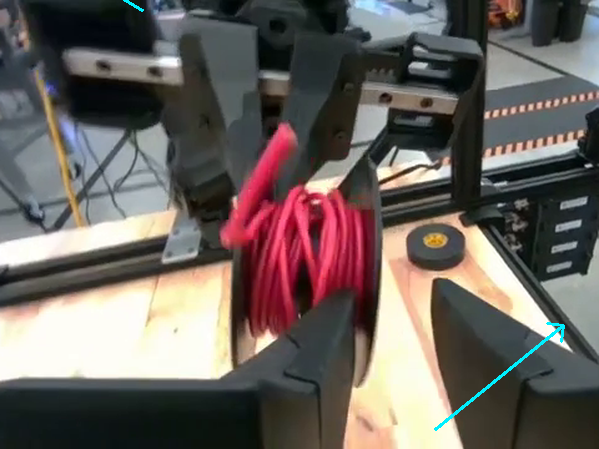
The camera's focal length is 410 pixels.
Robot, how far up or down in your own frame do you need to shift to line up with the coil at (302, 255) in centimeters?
Up 1.0 cm.

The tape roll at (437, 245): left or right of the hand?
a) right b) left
a

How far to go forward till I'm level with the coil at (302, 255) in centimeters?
0.6 cm.

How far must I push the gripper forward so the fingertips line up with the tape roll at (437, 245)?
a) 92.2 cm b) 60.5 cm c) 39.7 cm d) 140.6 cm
c

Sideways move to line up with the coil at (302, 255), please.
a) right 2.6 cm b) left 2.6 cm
b

